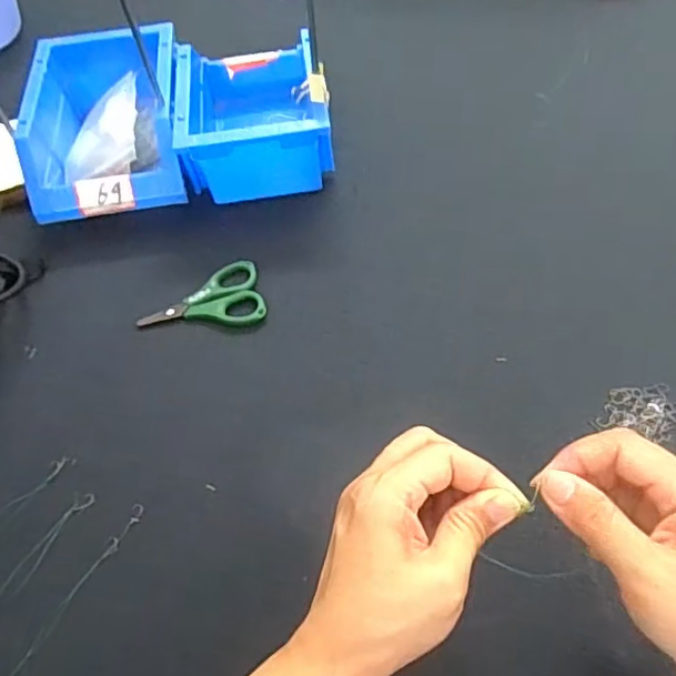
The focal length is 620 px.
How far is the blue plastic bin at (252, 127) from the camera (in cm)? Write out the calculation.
Edge pixels: (302, 27), (302, 193)
Physical size ≈ 15.0 cm
Apparent size = 193 - 27 = 166 px
Depth = focal length * physical size / apparent size = 620 * 15.0 / 166 = 56.0 cm
